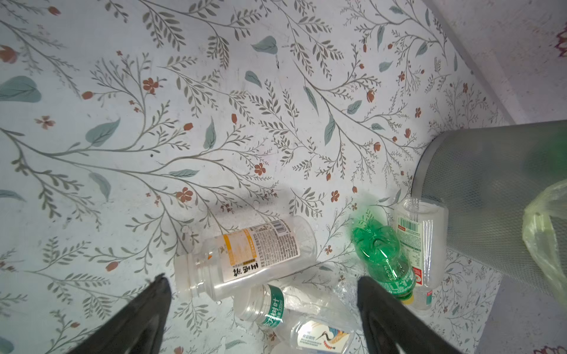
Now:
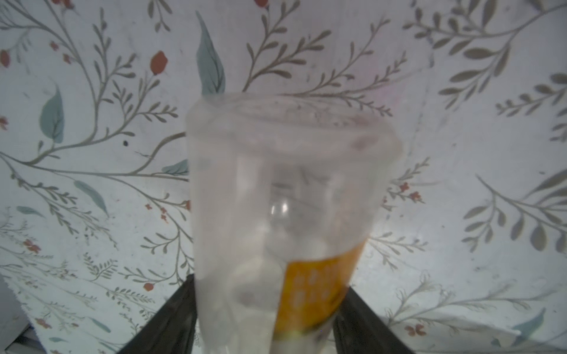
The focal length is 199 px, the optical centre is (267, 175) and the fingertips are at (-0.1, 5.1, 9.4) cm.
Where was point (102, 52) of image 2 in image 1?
[160, 114]
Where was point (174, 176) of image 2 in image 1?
[175, 177]
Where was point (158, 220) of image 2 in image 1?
[151, 204]
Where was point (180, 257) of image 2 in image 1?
[156, 232]
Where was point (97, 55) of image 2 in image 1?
[157, 114]
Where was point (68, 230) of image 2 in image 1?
[48, 214]
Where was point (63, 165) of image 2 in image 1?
[87, 160]
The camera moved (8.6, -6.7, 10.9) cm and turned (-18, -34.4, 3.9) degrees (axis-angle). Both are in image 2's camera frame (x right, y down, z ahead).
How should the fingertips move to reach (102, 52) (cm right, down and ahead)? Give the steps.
Match in image 1: (160, 114)
Lens distortion: small
Corrected for the turn = (160, 114) rotated by (18, 34.4, -3.9) degrees = (278, 52)
Shift in x = 278 - 102 = 176 px
Pixels from centre = 278 - 267 = 11 px
Depth = (focal length * move right - pixels from centre * move ahead) / shift = (199 * 8.6 - 11 * 10.9) / 176 = (1711.4 - 119.9) / 176 = 1591.5 / 176 = 9.0 cm
Right of the camera: about -7.5 cm
Down from the camera: about -5.3 cm
Offset = (right, down, depth) - fingertips = (-7.5, -5.3, 9.0) - (-0.1, 5.1, 9.4) = (-7.4, -10.4, -0.4) cm
Would the fingertips close on that exact spot? no
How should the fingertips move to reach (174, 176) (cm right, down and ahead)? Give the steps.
Match in image 1: (175, 177)
Lens distortion: small
Corrected for the turn = (175, 177) rotated by (18, 34.4, -3.9) degrees = (299, 115)
Shift in x = 299 - 174 = 125 px
Pixels from centre = 299 - 267 = 32 px
Depth = (focal length * move right - pixels from centre * move ahead) / shift = (199 * 8.6 - 32 * 10.9) / 125 = (1711.4 - 348.8) / 125 = 1362.6 / 125 = 10.9 cm
Right of the camera = (x - centre x) * depth / focal length = (174 - 267) * 10.9 / 199 = -5.1 cm
Down from the camera = (y - centre y) * depth / focal length = (176 - 175) * 10.9 / 199 = 0.1 cm
Offset = (right, down, depth) - fingertips = (-5.1, 0.1, 10.9) - (-0.1, 5.1, 9.4) = (-5.0, -5.0, 1.5) cm
Would the fingertips close on that exact spot? no
